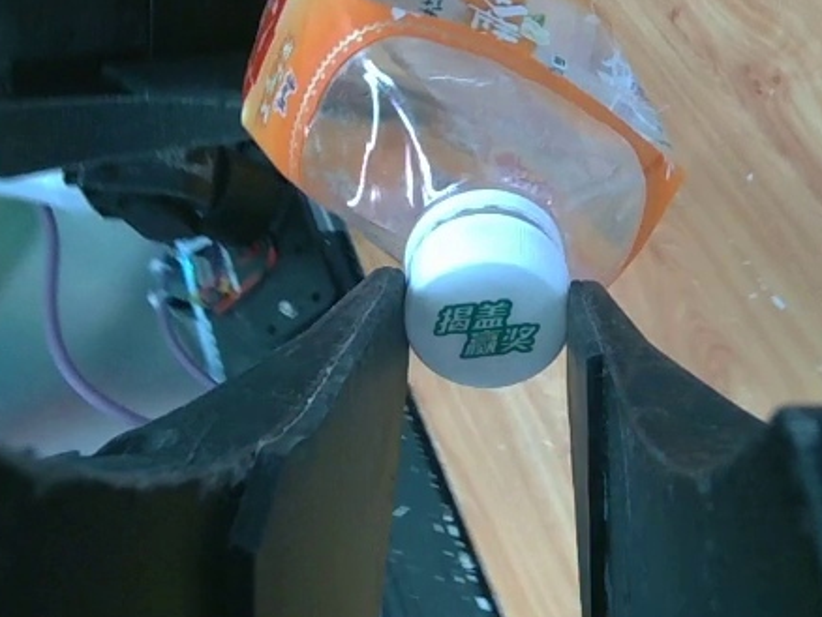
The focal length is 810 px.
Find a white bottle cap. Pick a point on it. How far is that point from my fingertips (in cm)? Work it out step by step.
Where the fingertips would meet: pixel (487, 288), depth ≈ 14.9 cm
White bottle cap: pixel (488, 280), depth ≈ 13.3 cm
Ahead = object depth − fingertip depth = 13.3 − 14.9 = -1.6 cm
Right of the fingertips ≈ 0.1 cm
Down from the fingertips ≈ -0.3 cm
Distance = √(ahead² + right² + down²) = √((-1.6)² + 0.1² + (-0.3)²) = 1.6 cm
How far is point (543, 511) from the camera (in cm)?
43.3
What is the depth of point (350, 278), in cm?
53.4
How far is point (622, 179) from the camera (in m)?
0.190
